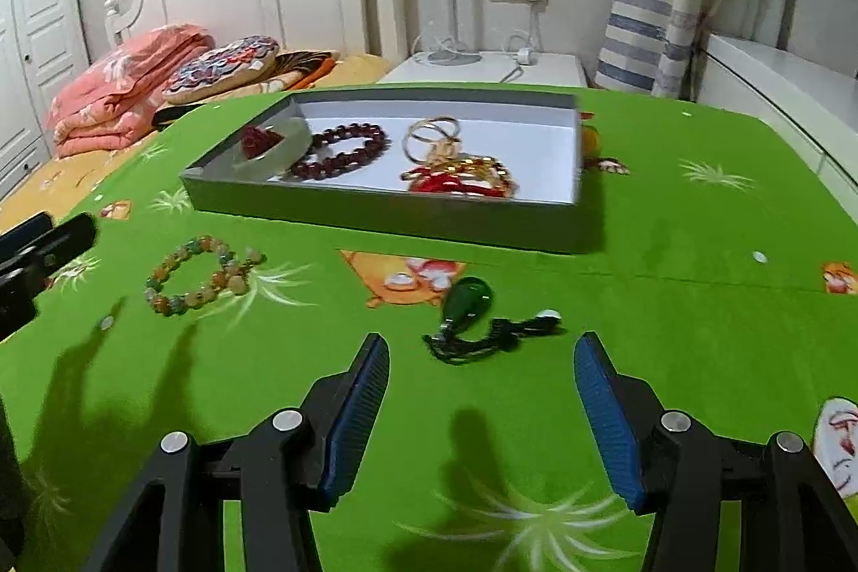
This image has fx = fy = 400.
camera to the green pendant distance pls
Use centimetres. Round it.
Approximately 19 cm.

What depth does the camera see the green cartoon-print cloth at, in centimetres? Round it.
Looks like 11 cm.

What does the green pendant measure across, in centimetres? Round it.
Around 2 cm, I'd say.

